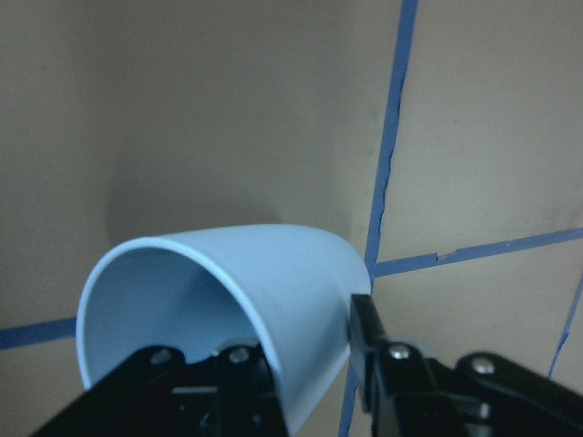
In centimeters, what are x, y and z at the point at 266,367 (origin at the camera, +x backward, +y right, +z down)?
(-11.1, -0.6, 3.7)

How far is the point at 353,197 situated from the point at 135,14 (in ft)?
0.44

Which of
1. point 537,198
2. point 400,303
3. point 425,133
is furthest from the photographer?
point 537,198

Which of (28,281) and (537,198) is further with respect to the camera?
(537,198)

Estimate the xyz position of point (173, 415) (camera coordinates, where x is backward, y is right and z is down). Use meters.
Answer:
(-0.094, -0.025, 0.042)

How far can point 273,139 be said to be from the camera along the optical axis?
20.3cm

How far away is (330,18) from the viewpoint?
0.20m

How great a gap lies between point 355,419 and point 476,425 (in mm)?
224

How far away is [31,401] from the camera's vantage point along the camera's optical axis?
194 mm

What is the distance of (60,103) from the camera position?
0.16 metres

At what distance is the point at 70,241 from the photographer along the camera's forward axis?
17.8cm

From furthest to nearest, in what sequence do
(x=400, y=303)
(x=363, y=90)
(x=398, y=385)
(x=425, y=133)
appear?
(x=400, y=303) > (x=425, y=133) > (x=363, y=90) > (x=398, y=385)

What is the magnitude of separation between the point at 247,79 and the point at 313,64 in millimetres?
32

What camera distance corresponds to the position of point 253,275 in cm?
13.7

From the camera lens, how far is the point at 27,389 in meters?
0.19

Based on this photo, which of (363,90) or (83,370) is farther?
(363,90)

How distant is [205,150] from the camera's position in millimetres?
191

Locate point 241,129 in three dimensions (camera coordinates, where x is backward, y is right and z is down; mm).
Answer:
(-195, -22, -39)

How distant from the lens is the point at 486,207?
11.49 inches

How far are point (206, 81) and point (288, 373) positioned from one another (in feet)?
0.40

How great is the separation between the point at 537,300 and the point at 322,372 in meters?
0.29

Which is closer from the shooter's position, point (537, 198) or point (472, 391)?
point (472, 391)

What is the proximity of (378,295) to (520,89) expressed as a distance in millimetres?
153
